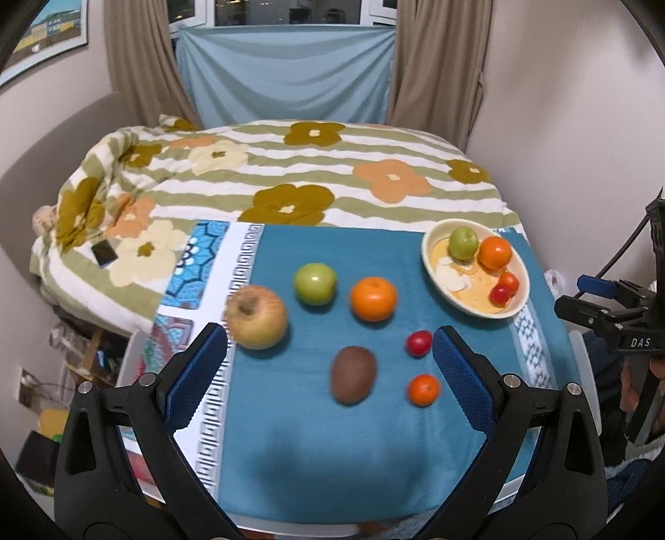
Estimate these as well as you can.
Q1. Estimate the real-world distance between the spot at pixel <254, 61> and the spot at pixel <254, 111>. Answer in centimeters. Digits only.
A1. 34

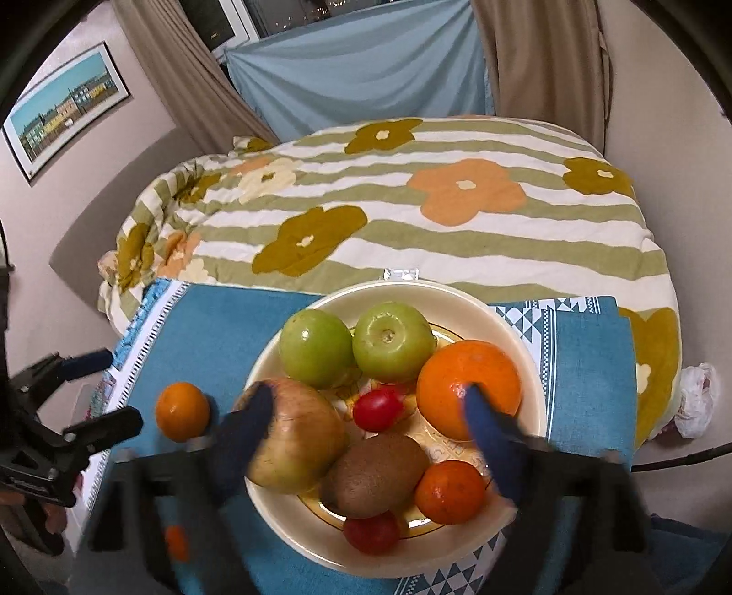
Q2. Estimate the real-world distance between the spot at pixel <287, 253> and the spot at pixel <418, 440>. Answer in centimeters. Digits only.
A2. 57

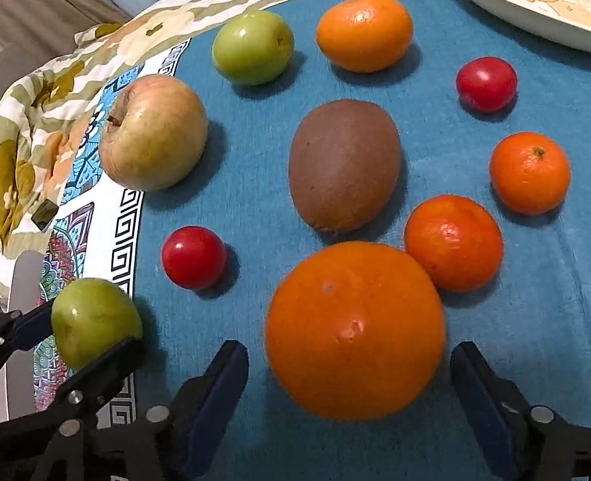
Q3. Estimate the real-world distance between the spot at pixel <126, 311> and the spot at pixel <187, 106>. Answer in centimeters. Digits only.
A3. 11

